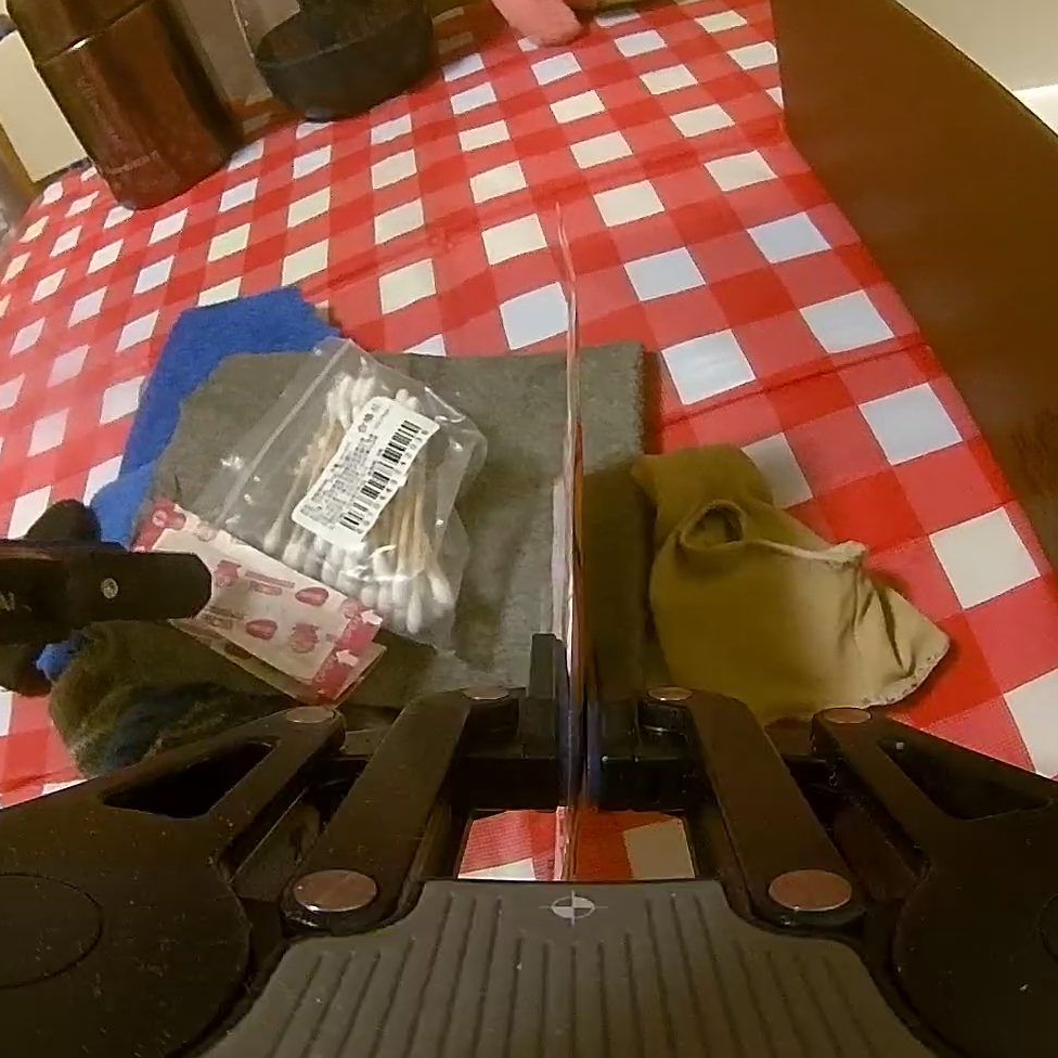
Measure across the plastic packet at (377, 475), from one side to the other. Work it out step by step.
True size ~ 7.0 cm
Edges: (317, 580), (429, 388)
Size in the image = sqrt((429 - 317)**2 + (580 - 388)**2) = 222 px
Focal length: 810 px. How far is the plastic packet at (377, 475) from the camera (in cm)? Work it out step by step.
Depth = focal length * true size / size in the image = 810 * 7.0 / 222 = 25.5 cm
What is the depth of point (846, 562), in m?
0.200
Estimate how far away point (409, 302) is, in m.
0.350
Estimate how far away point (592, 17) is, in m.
0.489
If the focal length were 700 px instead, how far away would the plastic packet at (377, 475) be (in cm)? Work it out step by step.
Depth = focal length * true size / size in the image = 700 * 7.0 / 222 = 22.1 cm
